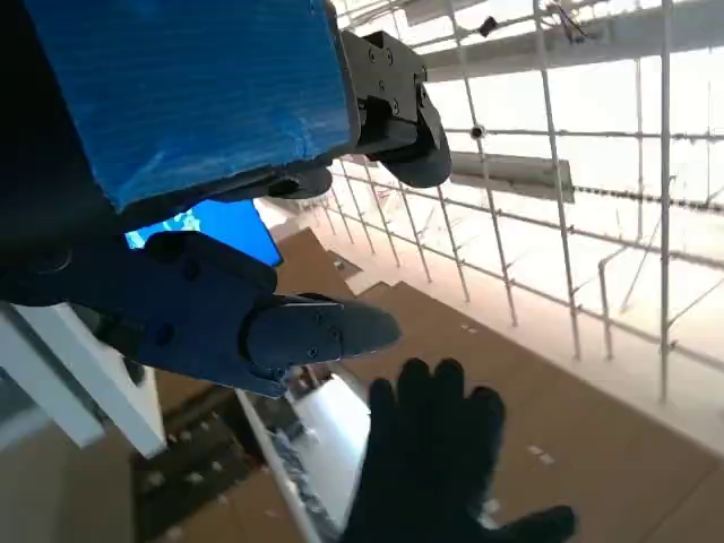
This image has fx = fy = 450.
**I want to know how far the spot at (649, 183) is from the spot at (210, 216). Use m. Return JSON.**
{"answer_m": 2.2}

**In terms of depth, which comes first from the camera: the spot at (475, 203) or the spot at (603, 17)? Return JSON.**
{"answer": "spot at (603, 17)"}

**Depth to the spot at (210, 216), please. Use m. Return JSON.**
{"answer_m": 1.1}

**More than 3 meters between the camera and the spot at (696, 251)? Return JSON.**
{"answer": false}

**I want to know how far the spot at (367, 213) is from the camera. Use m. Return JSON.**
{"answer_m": 4.9}

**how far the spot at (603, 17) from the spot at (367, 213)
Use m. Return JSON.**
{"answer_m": 3.1}

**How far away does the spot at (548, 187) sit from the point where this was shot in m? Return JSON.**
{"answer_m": 2.6}

